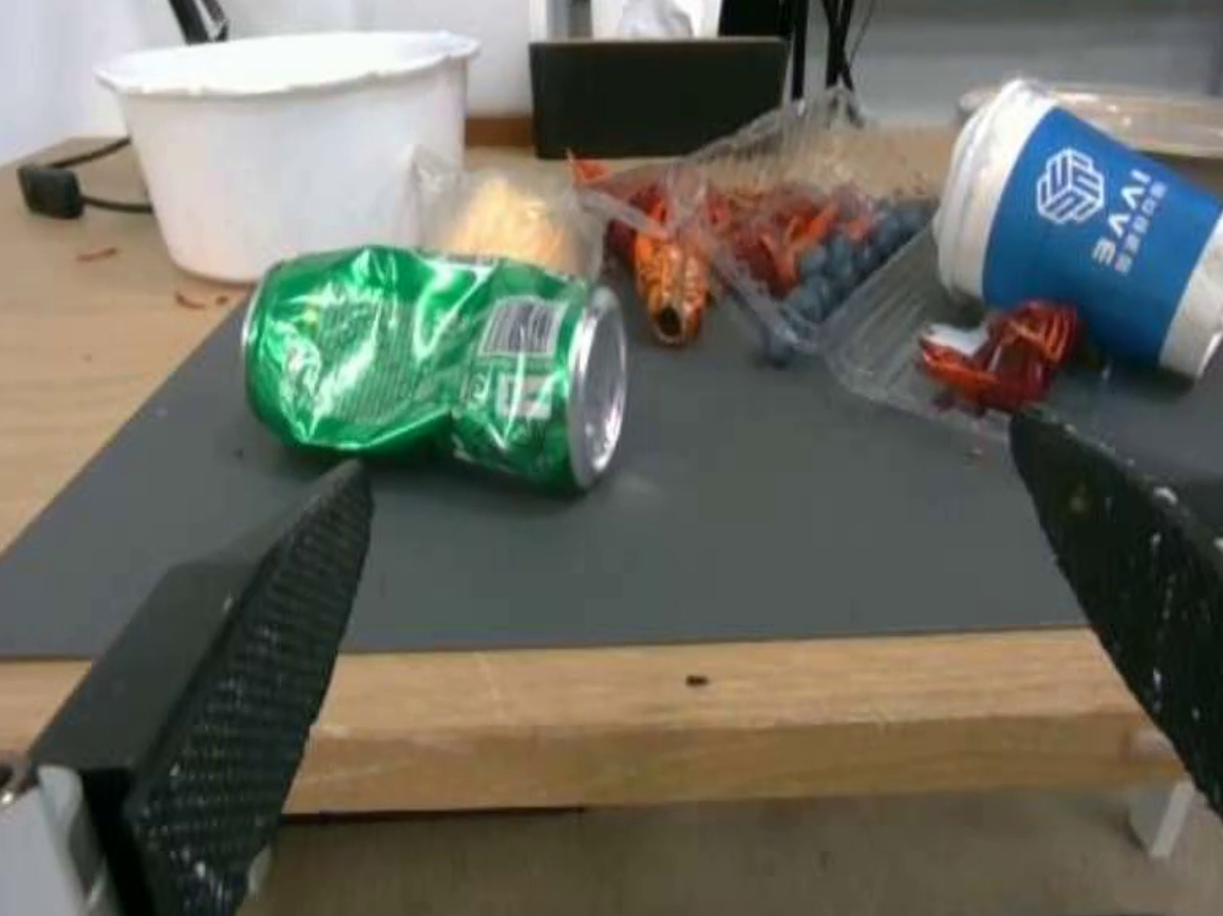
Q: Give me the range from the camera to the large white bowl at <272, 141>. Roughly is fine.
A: Roughly 41 centimeters
